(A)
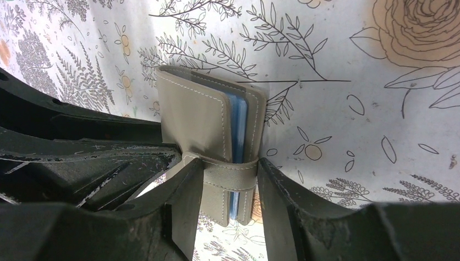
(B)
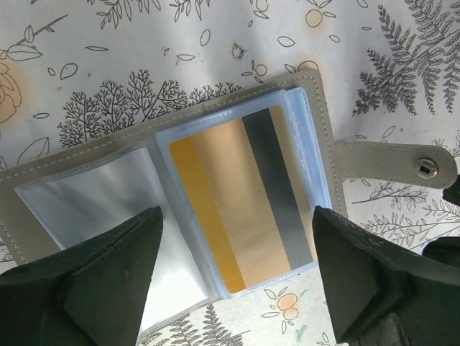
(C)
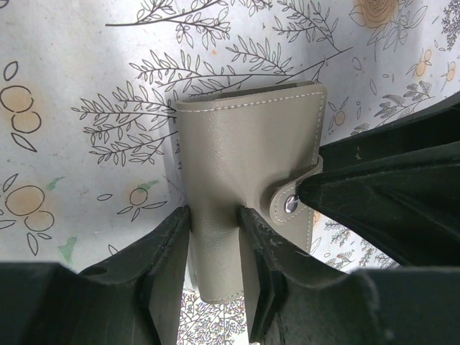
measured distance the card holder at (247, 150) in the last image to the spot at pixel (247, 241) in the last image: 2 in
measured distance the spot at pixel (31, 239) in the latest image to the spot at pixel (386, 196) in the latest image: 6 in
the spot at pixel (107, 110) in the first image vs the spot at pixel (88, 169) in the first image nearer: The spot at pixel (88, 169) in the first image
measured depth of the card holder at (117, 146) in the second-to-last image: 6 in
